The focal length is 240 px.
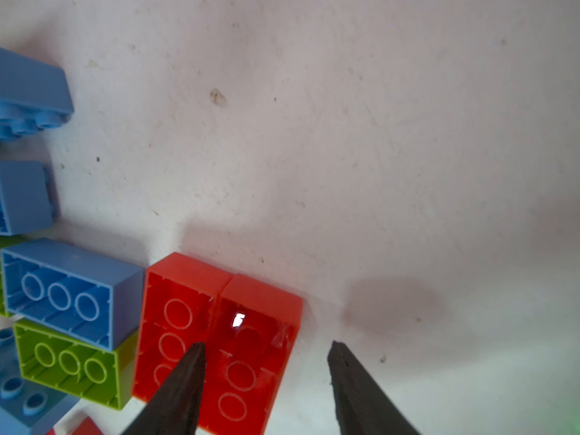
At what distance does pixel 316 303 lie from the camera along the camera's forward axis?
0.111 metres

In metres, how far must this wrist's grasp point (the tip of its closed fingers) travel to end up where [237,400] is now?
0.027

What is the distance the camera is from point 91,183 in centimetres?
11.5

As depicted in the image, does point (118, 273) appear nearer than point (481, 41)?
No

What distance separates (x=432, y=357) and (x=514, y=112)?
90mm

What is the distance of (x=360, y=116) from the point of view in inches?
3.70

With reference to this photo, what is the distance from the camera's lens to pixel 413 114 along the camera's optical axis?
0.092 metres

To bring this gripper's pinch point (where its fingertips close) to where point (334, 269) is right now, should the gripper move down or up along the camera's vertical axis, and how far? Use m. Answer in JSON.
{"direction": "up", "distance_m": 0.029}

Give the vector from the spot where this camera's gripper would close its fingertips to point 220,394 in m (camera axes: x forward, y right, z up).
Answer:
(0.007, -0.018, -0.020)

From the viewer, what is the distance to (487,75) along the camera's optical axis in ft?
0.287

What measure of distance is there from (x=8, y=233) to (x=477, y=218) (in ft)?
0.646

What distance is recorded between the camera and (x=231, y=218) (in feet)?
0.356

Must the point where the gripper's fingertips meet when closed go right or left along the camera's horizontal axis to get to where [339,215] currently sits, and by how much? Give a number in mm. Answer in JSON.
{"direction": "right", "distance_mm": 31}

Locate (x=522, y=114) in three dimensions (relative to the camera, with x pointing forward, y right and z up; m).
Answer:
(0.088, 0.075, 0.032)

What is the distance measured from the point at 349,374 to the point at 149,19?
14.6cm

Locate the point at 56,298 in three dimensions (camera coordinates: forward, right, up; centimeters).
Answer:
(10.6, -11.3, -3.7)

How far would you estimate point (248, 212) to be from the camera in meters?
0.107

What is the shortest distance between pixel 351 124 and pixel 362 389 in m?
0.082

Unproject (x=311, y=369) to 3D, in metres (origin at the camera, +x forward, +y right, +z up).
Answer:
(0.118, 0.009, -0.068)

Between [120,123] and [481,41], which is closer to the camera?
[481,41]

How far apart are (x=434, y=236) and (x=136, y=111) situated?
0.135 meters

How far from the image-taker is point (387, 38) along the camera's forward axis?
0.088m

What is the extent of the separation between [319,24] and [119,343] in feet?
0.501

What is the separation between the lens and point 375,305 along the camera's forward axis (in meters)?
0.108
